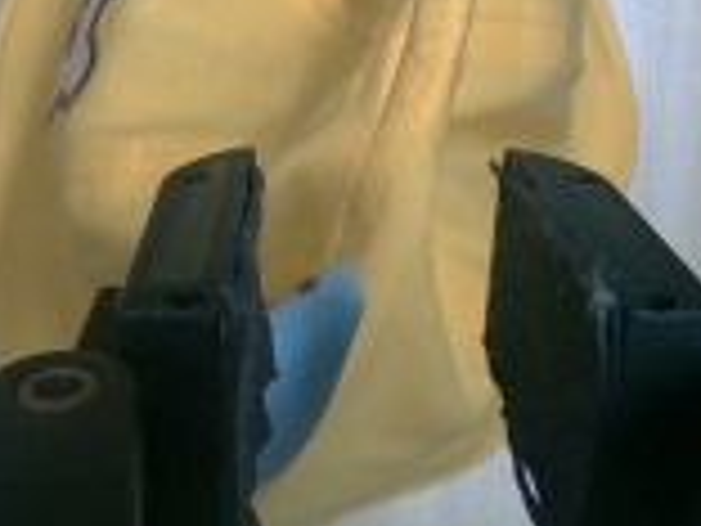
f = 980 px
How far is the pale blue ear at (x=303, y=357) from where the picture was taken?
12 cm
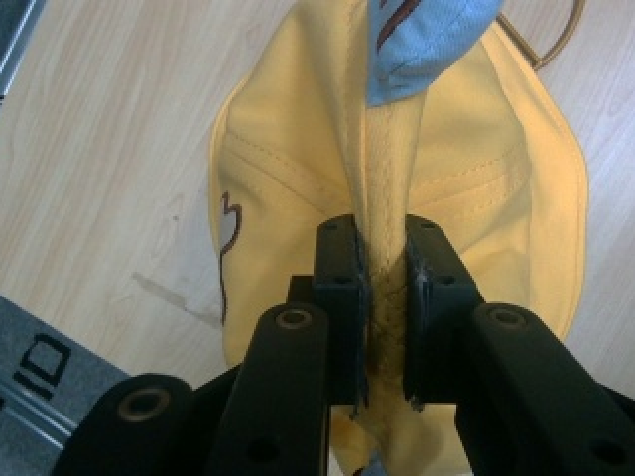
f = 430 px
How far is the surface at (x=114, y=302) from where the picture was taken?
39 cm
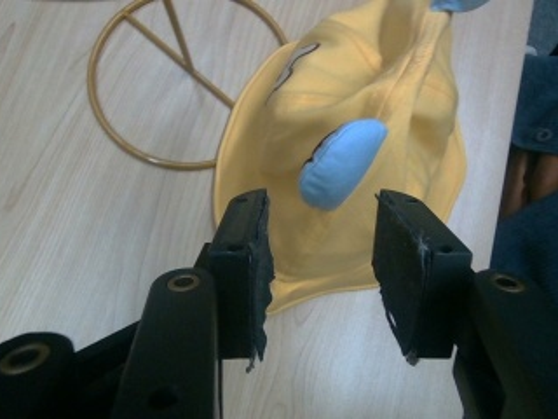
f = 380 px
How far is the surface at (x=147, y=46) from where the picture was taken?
31 cm
